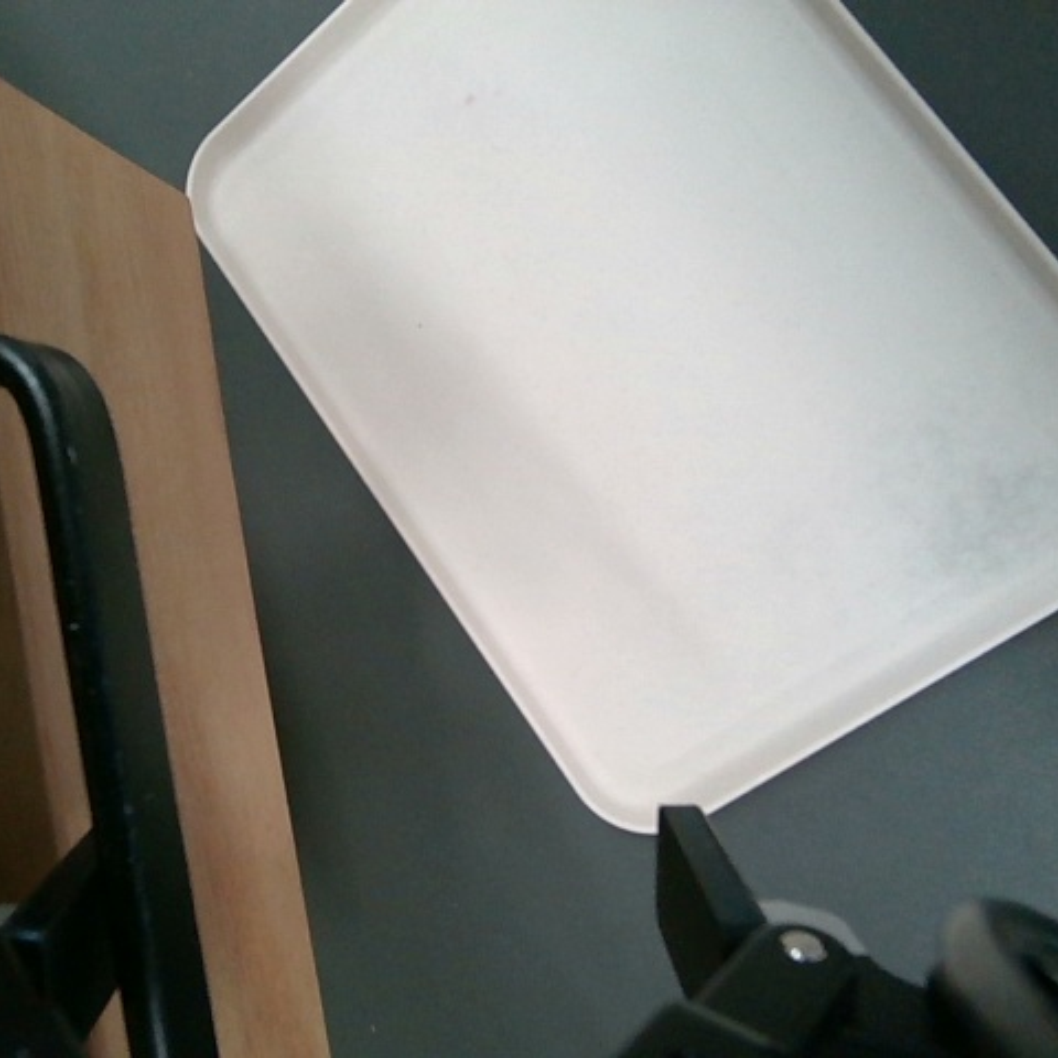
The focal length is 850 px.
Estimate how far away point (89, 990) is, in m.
0.116
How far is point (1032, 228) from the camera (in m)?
0.323
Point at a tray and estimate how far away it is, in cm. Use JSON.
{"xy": [708, 375], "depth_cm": 35.8}
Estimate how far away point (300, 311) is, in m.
0.405
